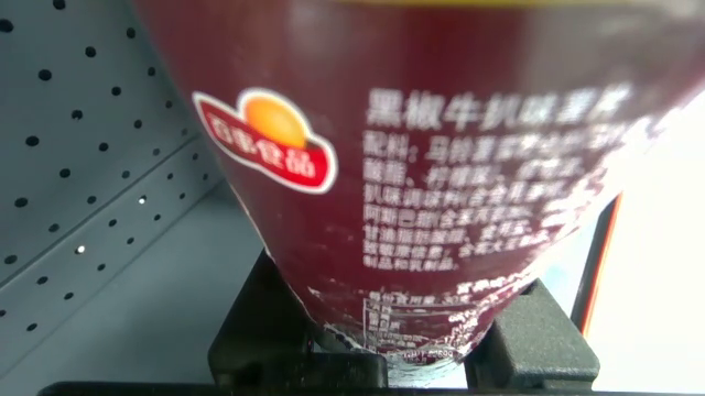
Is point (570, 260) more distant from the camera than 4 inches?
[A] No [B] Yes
B
